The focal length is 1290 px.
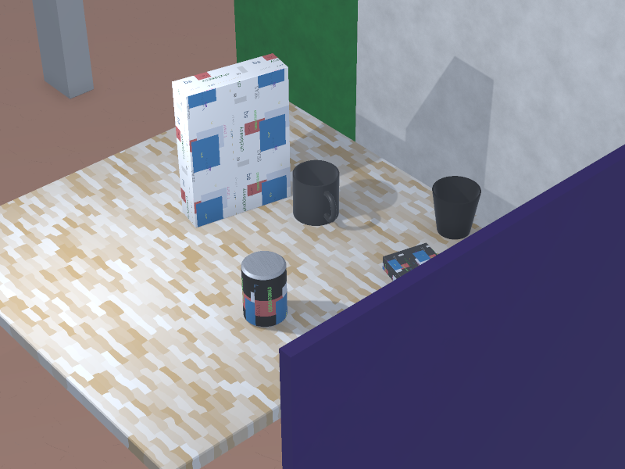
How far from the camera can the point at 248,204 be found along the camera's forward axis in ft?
7.852

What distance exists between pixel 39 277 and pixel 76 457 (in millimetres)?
867

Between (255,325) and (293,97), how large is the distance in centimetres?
179.1

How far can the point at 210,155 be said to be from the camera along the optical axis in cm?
228.6

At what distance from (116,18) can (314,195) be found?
256.9 cm

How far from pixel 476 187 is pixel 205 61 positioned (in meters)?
2.278

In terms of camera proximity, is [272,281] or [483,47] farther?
[483,47]

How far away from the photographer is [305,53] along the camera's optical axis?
370.4 cm

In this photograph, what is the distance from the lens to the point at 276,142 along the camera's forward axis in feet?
7.698

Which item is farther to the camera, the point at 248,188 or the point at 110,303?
the point at 248,188

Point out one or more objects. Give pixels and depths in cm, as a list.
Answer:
- mug (316, 192): 231.8 cm
- can (264, 288): 208.8 cm

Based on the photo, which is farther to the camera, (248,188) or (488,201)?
(488,201)

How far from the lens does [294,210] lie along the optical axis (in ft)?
7.805

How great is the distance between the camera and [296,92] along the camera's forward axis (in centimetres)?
381.9

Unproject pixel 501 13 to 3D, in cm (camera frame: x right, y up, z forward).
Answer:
(37.0, 43.1, 252.1)

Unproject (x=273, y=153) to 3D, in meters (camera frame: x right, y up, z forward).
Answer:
(-0.071, 0.148, 2.358)

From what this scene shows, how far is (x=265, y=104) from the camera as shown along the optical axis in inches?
89.98

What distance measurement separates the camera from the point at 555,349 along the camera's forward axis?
6.138ft
